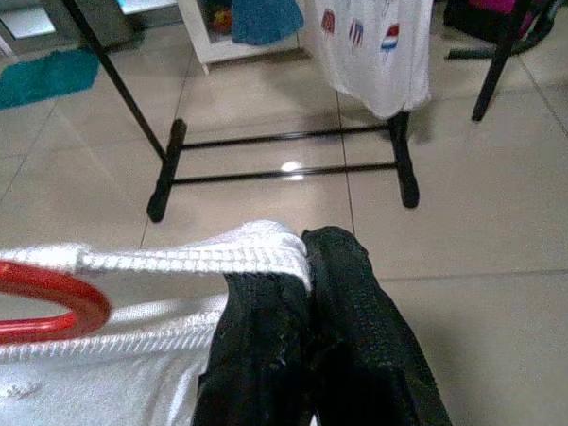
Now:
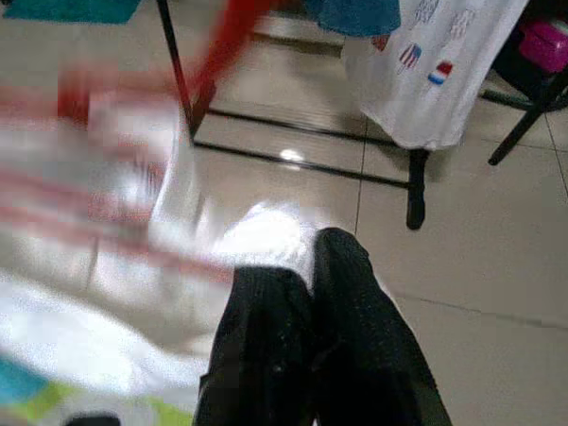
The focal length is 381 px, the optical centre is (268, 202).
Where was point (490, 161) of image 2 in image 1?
[474, 119]
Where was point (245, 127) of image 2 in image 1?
[222, 153]
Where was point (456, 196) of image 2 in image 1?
[447, 163]
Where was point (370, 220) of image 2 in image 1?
[365, 210]
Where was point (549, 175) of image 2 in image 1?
[538, 115]
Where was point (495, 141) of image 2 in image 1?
[472, 96]
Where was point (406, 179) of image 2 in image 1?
[392, 160]
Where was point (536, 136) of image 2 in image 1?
[514, 81]
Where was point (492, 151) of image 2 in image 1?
[472, 108]
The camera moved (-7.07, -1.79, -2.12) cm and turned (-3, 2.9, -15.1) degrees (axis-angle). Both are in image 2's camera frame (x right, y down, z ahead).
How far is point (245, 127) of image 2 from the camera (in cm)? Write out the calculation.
Same point in image 1: (222, 153)
Lens distortion: small
Without the rotation = (222, 153) rotated by (3, -2.9, 15.1) degrees = (219, 119)
Shift in x = 219 - 245 = -26 px
Pixels from centre = 219 - 268 = -49 px
Depth = (focal length * move right - pixels from centre * move ahead) / shift = (381 * (-7.07) - (-49) * (-2.12)) / (-26) = (-2693.67 - 103.88) / (-26) = -2797.55 / (-26) = 107.6 cm
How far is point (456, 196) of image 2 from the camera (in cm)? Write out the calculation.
Same point in image 1: (447, 163)
Lens distortion: small
Without the rotation = (447, 163) rotated by (3, -2.9, 15.1) degrees = (431, 189)
Shift in x = 431 - 456 = -25 px
Pixels from centre = 431 - 268 = 163 px
Depth = (focal length * move right - pixels from centre * move ahead) / shift = (381 * (-7.07) - 163 * (-2.12)) / (-25) = (-2693.67 - (-345.56)) / (-25) = -2348.11 / (-25) = 93.9 cm
